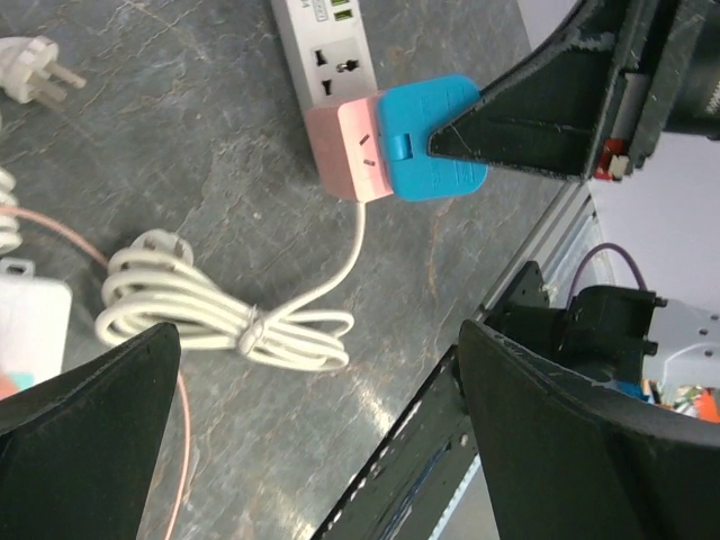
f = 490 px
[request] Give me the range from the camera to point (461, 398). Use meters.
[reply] 0.503 m
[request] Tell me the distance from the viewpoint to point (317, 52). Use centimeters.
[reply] 32.8 cm
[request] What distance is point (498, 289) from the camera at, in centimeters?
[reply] 56.2 cm
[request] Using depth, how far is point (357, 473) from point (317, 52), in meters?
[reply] 0.325 m
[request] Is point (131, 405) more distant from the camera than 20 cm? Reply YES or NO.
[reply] NO
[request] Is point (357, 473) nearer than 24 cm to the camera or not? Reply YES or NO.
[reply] NO
